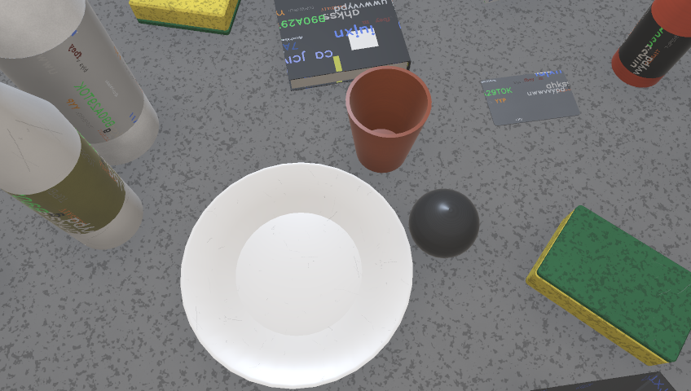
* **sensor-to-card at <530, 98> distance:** 49 cm.
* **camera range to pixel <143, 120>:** 44 cm.
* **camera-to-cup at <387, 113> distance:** 45 cm.
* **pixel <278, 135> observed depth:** 47 cm.
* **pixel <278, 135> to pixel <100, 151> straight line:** 16 cm.
